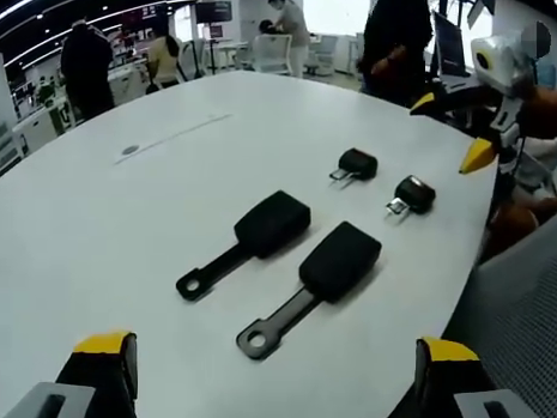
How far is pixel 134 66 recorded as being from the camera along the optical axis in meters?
2.246

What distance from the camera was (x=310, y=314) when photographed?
207mm

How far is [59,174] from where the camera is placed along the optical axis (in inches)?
16.09

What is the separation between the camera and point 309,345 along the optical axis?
18.6 centimetres

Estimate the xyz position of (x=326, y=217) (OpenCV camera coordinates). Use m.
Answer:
(0.056, 0.010, 0.296)

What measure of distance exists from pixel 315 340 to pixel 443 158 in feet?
1.400

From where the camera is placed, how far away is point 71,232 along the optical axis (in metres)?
0.278

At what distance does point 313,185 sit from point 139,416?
0.331m

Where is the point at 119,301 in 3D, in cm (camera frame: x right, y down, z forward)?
(-16.2, 9.3, 20.9)

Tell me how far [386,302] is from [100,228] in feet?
1.176

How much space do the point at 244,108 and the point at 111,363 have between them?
60.0cm

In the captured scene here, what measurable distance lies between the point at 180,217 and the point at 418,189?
1.022ft

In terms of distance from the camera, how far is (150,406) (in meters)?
0.138

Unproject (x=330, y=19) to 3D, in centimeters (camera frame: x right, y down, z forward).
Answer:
(98.1, -357.9, 376.5)

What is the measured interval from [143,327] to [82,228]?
0.659 feet

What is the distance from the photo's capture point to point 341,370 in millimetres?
168

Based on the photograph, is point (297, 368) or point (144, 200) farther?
point (144, 200)

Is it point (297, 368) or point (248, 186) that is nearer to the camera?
point (297, 368)

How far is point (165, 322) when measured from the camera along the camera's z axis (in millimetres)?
198

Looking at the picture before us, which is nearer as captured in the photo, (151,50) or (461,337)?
(461,337)

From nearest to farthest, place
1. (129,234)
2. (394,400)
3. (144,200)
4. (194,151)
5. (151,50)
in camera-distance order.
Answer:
(394,400) → (129,234) → (144,200) → (194,151) → (151,50)

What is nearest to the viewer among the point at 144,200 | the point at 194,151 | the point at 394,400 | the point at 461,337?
the point at 394,400

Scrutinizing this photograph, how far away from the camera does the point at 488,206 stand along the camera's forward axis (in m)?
0.311
